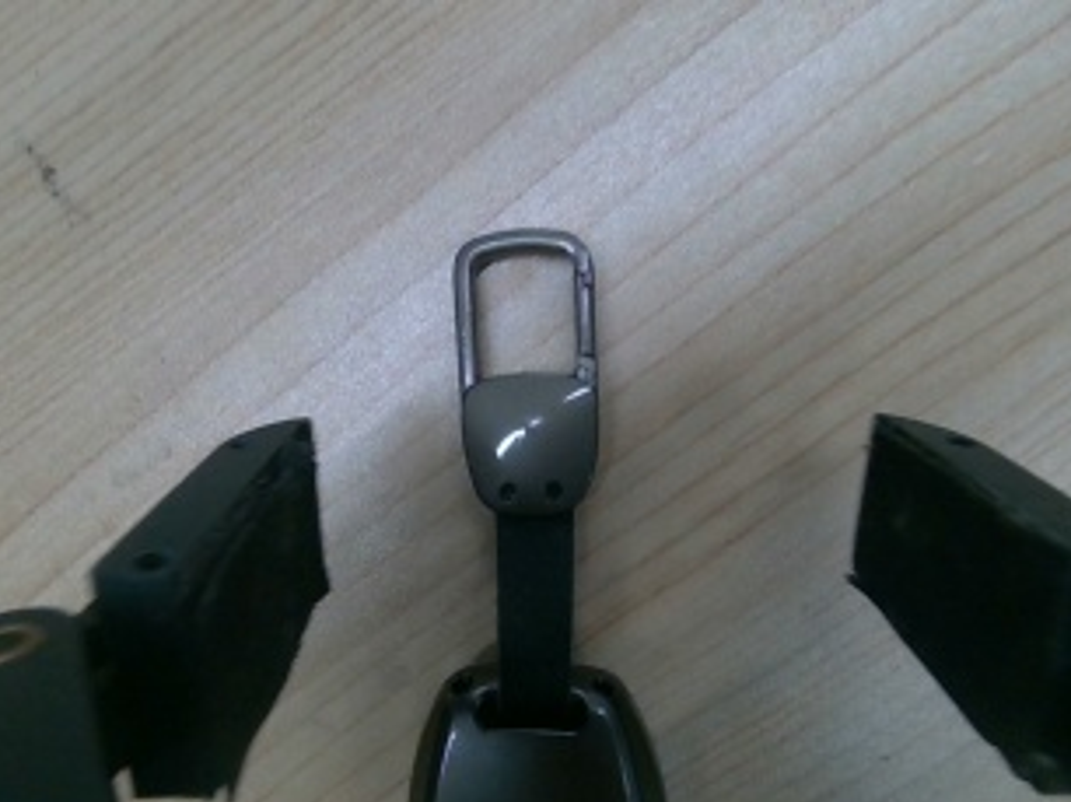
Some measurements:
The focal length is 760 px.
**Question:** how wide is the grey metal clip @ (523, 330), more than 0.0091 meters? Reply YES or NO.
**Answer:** YES.

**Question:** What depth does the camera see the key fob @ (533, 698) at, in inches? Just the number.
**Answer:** 4.3

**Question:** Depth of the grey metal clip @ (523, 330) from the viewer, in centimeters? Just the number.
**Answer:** 12.1

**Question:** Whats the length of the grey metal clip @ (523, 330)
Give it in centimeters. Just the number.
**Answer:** 4.3

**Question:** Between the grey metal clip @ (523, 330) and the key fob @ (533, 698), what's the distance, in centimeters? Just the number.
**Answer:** 5.5

